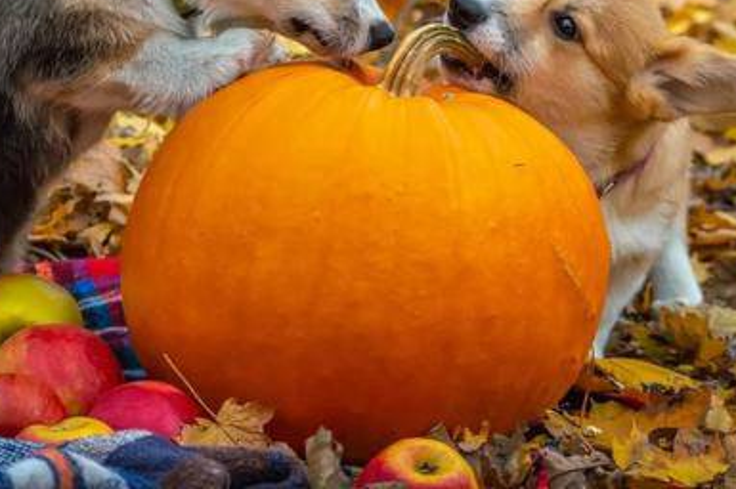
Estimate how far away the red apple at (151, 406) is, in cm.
302.0
